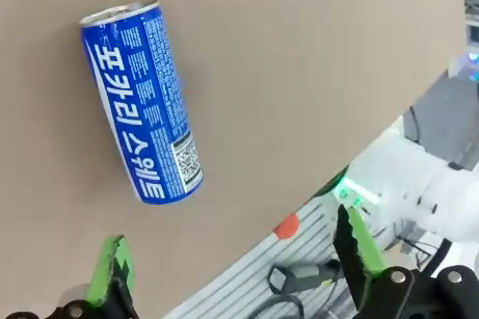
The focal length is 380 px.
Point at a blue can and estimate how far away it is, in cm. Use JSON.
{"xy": [143, 115], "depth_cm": 22.3}
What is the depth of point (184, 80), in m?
0.286
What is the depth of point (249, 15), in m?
0.296
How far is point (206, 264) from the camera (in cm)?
36.4
